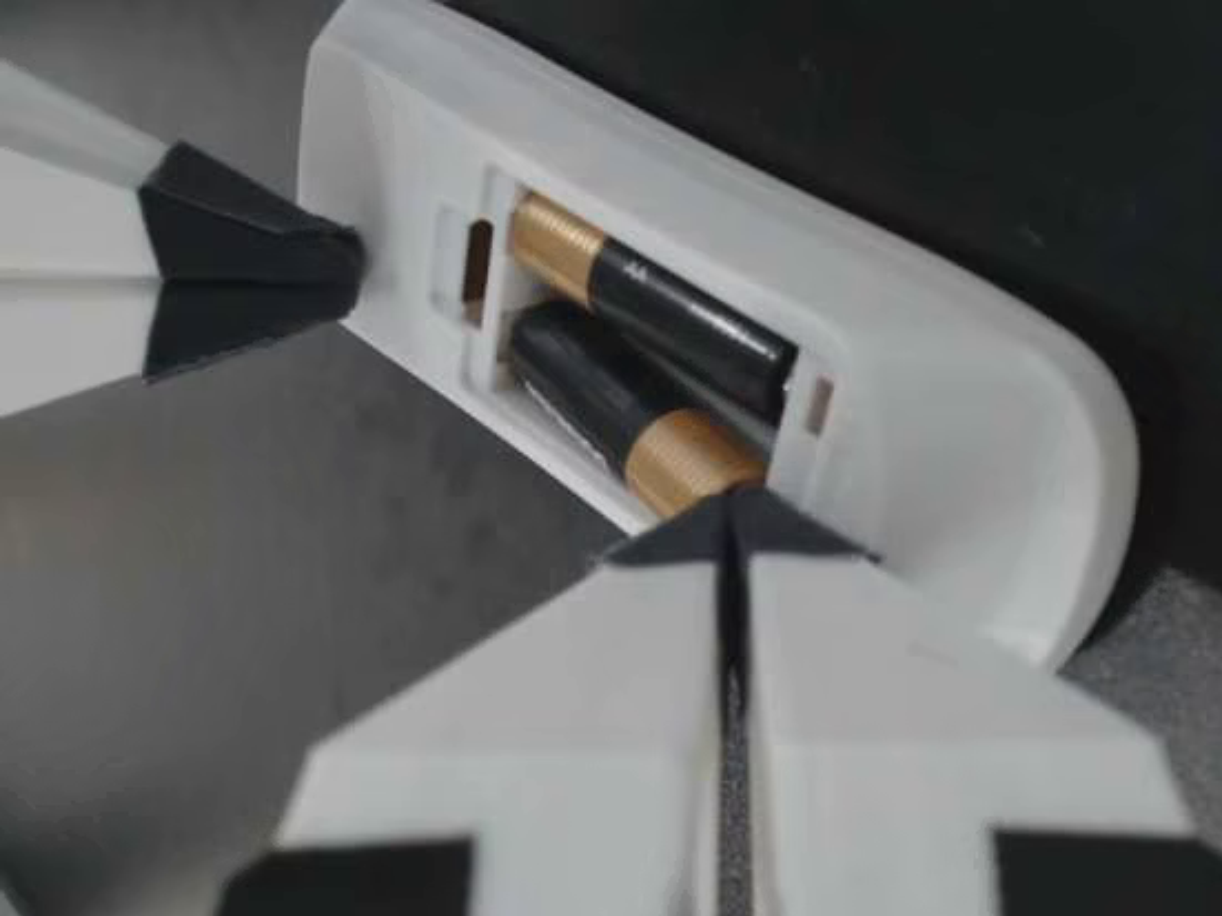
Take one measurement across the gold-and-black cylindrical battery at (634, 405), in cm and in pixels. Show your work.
Physical size: about 1.3 cm
Edges: (595, 450), (663, 373)
Size in pixels = sqrt((663 - 595)^2 + (450 - 373)^2) = 103 px
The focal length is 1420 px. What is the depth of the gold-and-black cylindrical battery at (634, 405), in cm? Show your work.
Depth = focal length * physical size / size in pixels = 1420 * 1.3 / 103 = 17.9 cm
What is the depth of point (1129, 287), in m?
0.149
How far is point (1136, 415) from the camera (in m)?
0.152
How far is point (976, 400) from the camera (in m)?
0.144
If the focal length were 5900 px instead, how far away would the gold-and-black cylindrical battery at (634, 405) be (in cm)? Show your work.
Depth = focal length * physical size / size in pixels = 5900 * 1.3 / 103 = 74.5 cm
